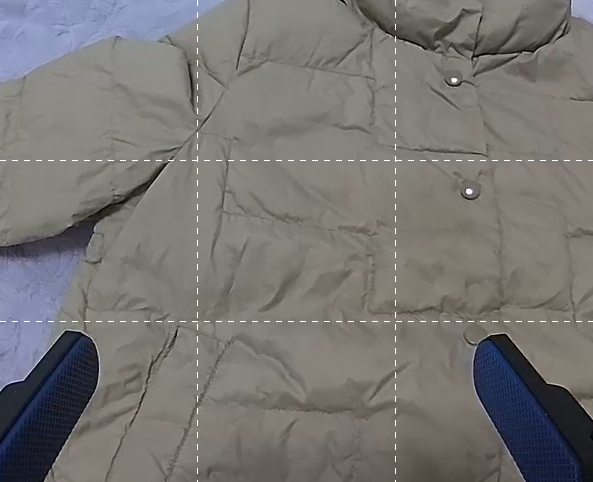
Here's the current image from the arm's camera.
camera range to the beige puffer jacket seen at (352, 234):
29.2 cm
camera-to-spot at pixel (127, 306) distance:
28.4 cm
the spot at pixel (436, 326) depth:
26.7 cm
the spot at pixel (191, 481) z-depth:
23.4 cm
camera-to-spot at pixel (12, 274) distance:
30.8 cm
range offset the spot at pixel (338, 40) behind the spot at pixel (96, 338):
5.7 cm
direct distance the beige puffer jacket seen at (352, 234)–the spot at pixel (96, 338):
18.3 cm
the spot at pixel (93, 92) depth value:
31.8 cm
